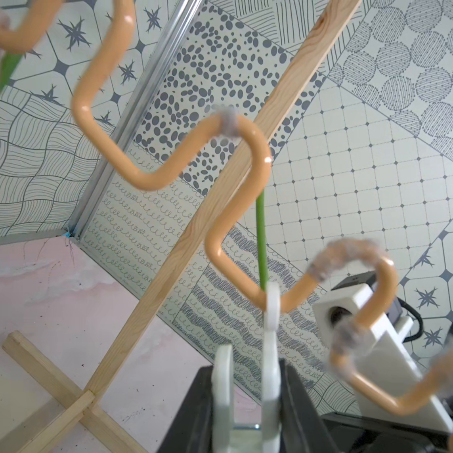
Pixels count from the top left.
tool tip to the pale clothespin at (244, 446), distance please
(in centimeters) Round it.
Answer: 3 centimeters in a straight line.
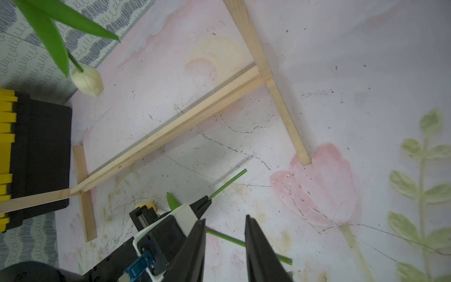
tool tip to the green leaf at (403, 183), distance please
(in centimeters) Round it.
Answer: 22 centimeters in a straight line.
